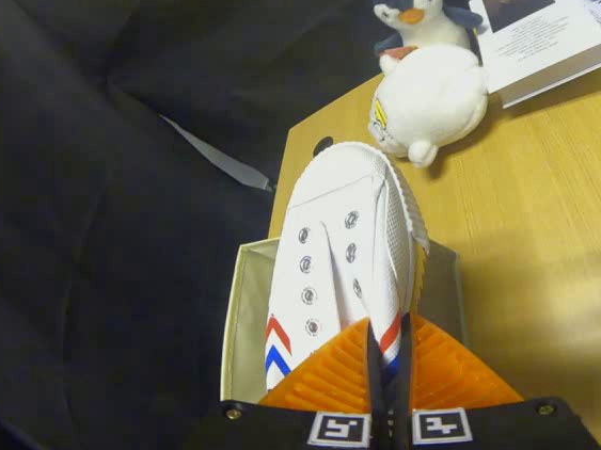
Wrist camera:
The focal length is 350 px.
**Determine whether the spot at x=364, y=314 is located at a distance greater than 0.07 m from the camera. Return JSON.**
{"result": true}

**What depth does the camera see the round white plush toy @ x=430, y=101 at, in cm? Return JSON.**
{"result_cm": 37.7}

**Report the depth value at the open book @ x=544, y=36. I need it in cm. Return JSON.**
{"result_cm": 28.0}

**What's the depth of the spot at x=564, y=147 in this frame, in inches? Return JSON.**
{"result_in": 11.9}

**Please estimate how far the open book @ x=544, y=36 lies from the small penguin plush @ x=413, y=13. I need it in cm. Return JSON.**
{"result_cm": 18.4}

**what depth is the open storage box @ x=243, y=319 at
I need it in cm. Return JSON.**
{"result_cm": 37.5}

